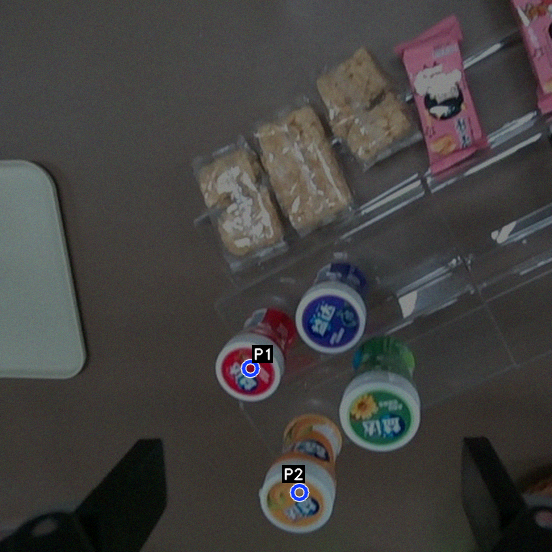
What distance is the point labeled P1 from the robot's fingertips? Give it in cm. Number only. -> 27.0
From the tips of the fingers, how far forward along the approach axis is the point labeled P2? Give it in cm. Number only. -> 19.7
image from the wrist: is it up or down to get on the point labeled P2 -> down
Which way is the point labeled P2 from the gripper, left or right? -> left
